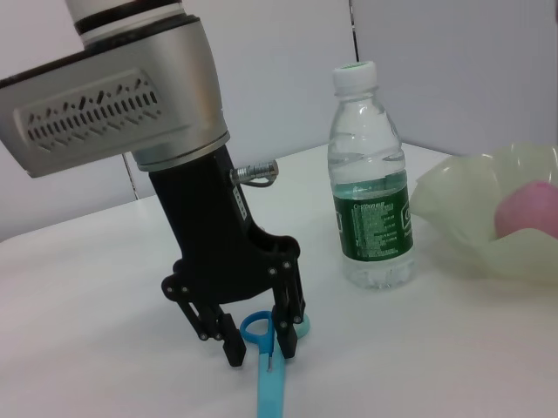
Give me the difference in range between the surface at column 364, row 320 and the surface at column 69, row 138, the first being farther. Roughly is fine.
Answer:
6 inches
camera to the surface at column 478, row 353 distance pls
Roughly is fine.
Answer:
13 inches
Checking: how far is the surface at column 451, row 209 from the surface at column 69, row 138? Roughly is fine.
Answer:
14 inches
